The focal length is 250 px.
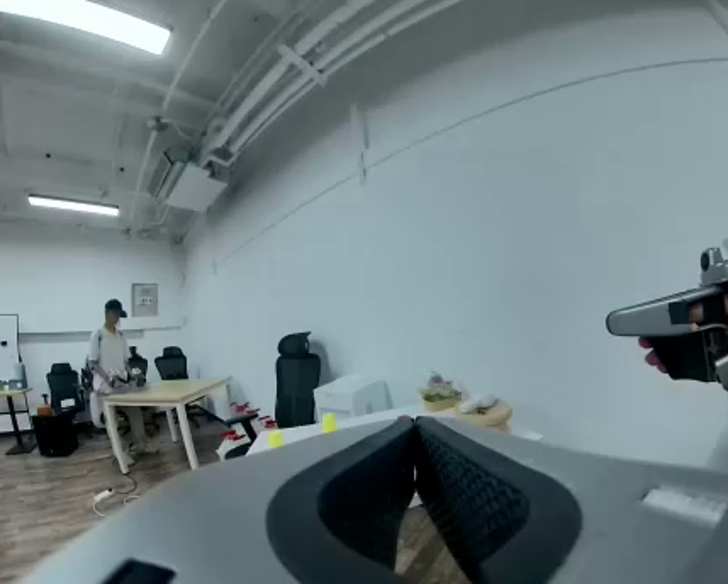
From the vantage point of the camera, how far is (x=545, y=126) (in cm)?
88.9

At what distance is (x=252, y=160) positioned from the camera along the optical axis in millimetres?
2851

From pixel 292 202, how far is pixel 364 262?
3.365 ft

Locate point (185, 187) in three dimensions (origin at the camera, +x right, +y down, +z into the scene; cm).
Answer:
(-211.9, -118.0, 268.2)

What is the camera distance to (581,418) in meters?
0.79

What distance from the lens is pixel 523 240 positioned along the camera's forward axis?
98.7 cm

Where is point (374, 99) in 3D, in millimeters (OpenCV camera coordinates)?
(23, -1402, 1614)

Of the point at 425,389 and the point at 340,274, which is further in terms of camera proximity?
the point at 340,274

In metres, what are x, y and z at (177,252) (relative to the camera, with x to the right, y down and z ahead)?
(-3.629, -0.736, 4.568)

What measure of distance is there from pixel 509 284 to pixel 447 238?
0.40 metres

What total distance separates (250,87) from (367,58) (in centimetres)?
105.4

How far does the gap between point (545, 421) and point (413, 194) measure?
1.36 meters

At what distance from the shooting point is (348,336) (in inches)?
66.28

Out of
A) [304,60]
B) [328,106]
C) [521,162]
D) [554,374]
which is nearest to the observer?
[554,374]

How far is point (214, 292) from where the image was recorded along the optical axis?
337.7cm

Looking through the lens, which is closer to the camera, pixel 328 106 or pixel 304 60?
pixel 304 60

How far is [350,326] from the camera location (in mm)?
1678

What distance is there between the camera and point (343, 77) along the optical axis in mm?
1862

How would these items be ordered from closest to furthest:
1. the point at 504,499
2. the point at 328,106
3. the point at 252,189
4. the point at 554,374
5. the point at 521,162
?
the point at 504,499 < the point at 554,374 < the point at 521,162 < the point at 328,106 < the point at 252,189

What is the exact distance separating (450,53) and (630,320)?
191.7 cm

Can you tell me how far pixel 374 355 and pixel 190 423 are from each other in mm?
3628

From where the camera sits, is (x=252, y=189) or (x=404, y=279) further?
(x=252, y=189)

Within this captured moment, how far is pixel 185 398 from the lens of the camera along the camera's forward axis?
202.4cm
